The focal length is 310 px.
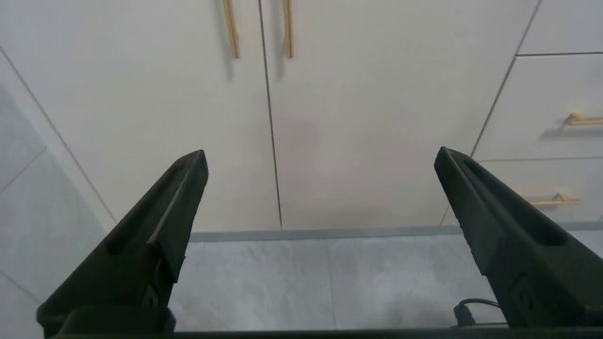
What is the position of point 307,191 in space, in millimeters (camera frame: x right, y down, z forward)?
(22, 42, 693)

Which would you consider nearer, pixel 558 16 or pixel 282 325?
pixel 558 16

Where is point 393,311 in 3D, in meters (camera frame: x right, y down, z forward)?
(0.230, 0.333, 0.736)

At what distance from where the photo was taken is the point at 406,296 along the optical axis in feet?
2.502

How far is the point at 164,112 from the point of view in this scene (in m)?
0.548

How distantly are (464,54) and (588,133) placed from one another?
354 mm

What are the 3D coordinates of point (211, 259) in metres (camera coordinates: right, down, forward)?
(-0.241, 0.243, 0.864)

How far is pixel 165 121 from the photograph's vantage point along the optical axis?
0.561 metres

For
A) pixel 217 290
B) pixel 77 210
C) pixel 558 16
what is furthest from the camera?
pixel 217 290

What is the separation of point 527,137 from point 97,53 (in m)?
0.789

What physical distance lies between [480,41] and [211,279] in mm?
789

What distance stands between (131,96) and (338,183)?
0.432m

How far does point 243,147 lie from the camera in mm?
602

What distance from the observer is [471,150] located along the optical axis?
628 mm

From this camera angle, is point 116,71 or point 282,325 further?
point 282,325

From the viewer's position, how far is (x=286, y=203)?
0.716 metres

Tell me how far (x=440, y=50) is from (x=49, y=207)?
775mm

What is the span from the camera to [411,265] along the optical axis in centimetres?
82.7

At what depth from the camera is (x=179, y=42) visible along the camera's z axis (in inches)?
18.44

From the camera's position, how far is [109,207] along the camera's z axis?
711 millimetres

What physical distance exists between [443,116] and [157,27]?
50.2cm

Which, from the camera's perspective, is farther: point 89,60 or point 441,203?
point 441,203

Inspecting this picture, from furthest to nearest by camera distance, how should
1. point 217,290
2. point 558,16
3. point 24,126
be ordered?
1. point 217,290
2. point 24,126
3. point 558,16
